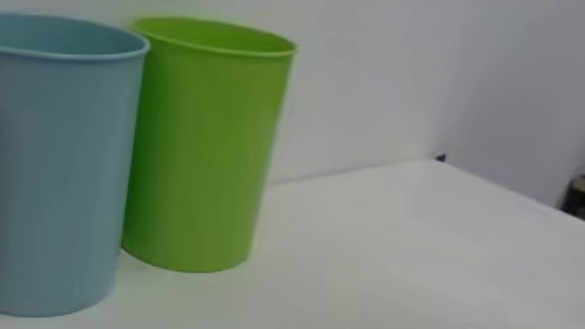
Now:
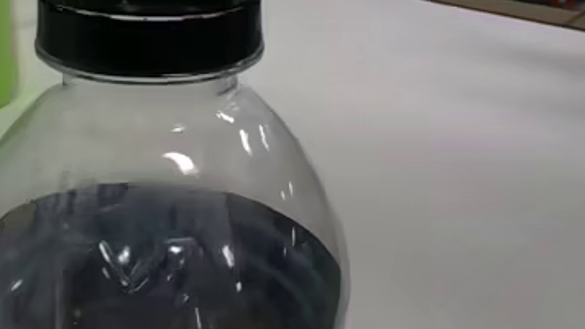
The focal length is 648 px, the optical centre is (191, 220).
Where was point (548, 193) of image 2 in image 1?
out of view
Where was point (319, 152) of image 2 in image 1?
out of view
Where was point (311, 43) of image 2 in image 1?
[468, 246]
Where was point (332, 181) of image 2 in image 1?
out of view
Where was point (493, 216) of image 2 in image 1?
out of view
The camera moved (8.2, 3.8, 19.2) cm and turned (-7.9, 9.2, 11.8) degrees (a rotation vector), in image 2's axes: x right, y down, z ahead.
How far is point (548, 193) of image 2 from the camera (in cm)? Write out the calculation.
In image 1: out of view, so can't triangulate
Estimated depth ≈ 39.2 cm
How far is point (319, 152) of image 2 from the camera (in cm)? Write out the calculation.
In image 1: out of view, so can't triangulate
Estimated depth ≈ 43.6 cm
